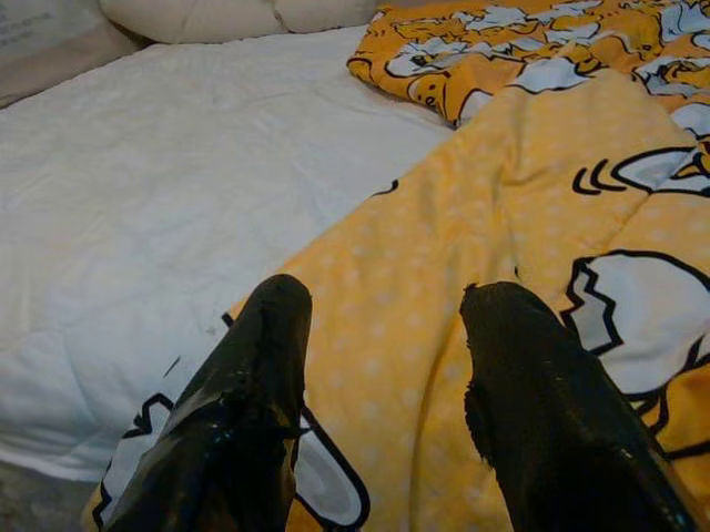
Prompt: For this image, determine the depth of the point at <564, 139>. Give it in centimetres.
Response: 42.6cm.

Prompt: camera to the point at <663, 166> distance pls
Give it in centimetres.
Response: 36.9cm.

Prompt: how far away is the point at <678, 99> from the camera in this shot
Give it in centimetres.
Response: 54.3cm.

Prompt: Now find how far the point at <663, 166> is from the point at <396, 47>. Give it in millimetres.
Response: 667mm.

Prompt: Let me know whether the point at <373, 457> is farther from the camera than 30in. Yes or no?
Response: No.

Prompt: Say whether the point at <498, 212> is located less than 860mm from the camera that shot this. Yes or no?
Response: Yes.

